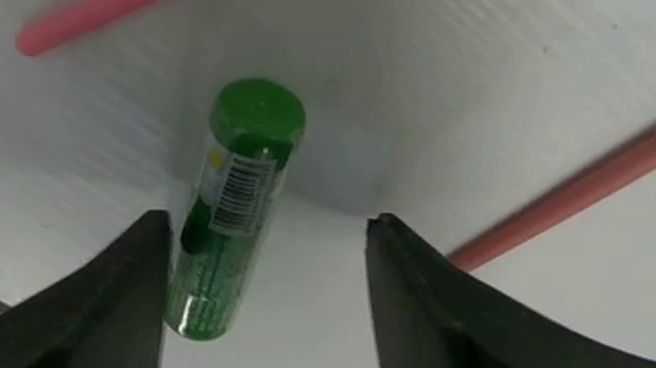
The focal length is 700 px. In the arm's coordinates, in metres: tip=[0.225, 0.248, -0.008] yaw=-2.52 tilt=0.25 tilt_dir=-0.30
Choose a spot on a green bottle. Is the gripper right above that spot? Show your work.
Green bottle: at (233, 210)
Spot straight below the gripper: (267, 222)
Error right in the picture ≈ -0.006 m
Error up in the picture ≈ 0.008 m
Picture right, in the arm's axes = (cos(yaw), sin(yaw)) = (cos(-2.52), sin(-2.52)) = (-0.813, -0.582)
Picture up, in the arm's axes = (-sin(yaw), cos(yaw)) = (0.582, -0.813)
Move = error right × picture right + error up × picture up = -0.006 × (-0.813, -0.582) + 0.008 × (0.582, -0.813) = (0.010, -0.003) m
New position = tip + move = (0.225, 0.248) + (0.010, -0.003) = (0.235, 0.245) m
Distance to move = √(0.010² + (-0.003)²) = 0.010 m
Lined up (within 0.02 m)? 0.010 < 0.02, so yes
